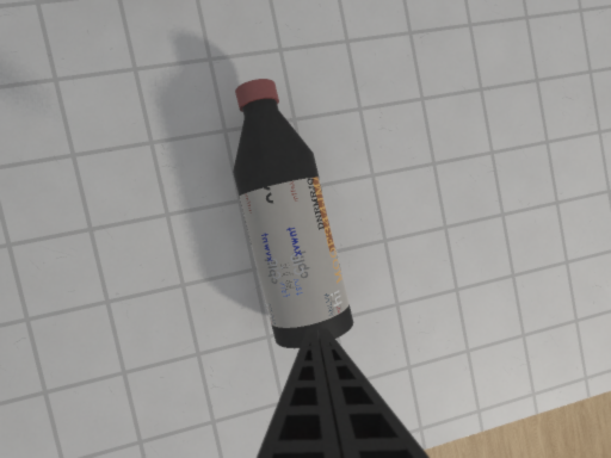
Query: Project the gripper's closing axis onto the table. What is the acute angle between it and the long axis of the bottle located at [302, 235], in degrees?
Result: 76
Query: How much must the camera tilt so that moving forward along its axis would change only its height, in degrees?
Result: 8
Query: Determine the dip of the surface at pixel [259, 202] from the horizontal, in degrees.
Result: 36
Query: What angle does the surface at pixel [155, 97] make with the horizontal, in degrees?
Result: 0
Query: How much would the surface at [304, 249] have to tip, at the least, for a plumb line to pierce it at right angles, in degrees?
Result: 7
